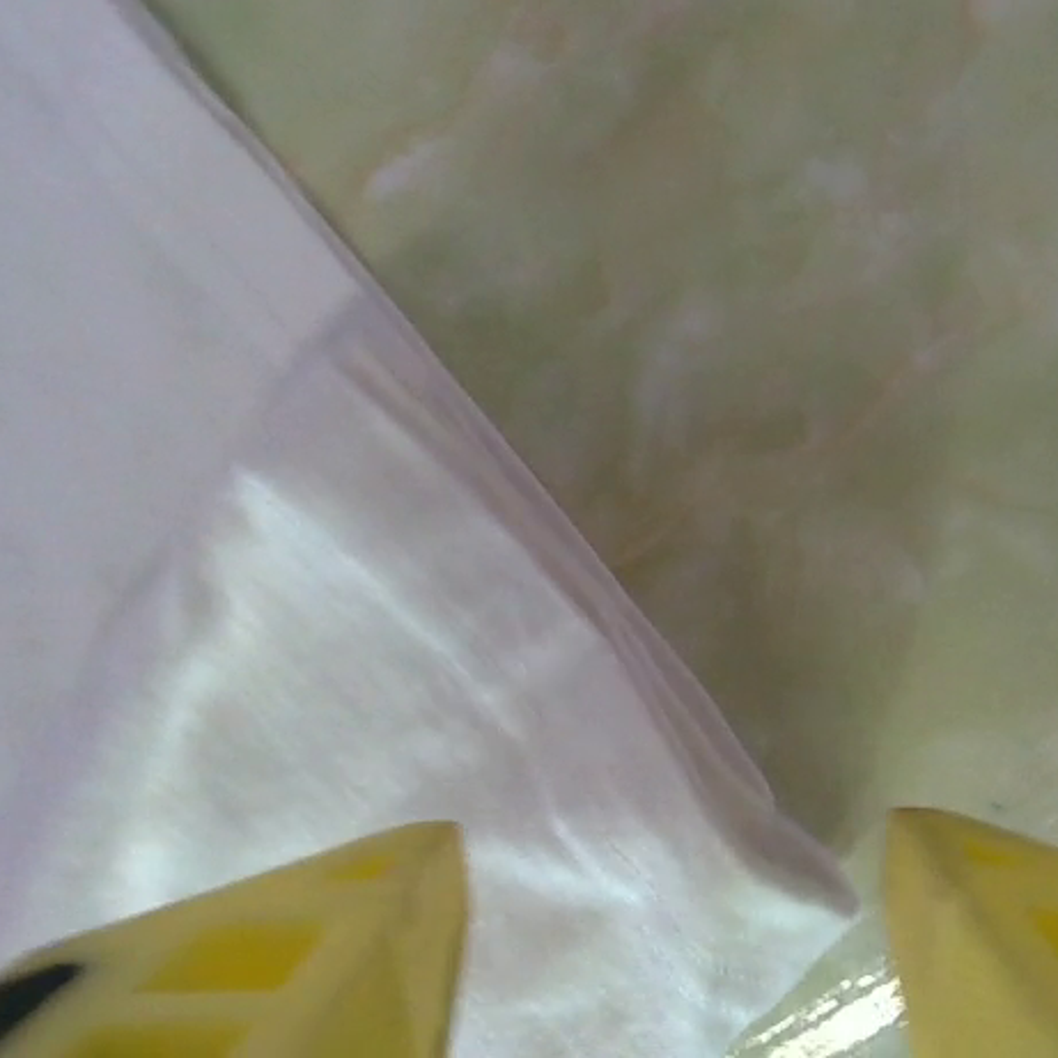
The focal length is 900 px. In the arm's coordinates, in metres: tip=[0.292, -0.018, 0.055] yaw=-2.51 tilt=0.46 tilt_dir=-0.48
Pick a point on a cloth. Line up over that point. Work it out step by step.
Cloth: pixel (379, 639)
Going straight down, the gripper lands at: (737, 737)
Error right in the picture ≈ -0.059 m
Error up in the picture ≈ 0.015 m
Picture right, in the arm's axes = (cos(yaw), sin(yaw)) = (cos(-2.51), sin(-2.51)) = (-0.807, -0.590)
Picture up, in the arm's axes = (-sin(yaw), cos(yaw)) = (0.590, -0.807)
Move = error right · picture right + error up · picture up = -0.059 · (-0.807, -0.590) + 0.015 · (0.590, -0.807) = (0.056, 0.023) m
Target = tip + move = (0.292, -0.018) + (0.056, 0.023) = (0.348, 0.005) m
Distance to move = √(0.056² + 0.023²) = 0.061 m
Already lined up (within 0.02 m)? 0.061 ≥ 0.02, so no
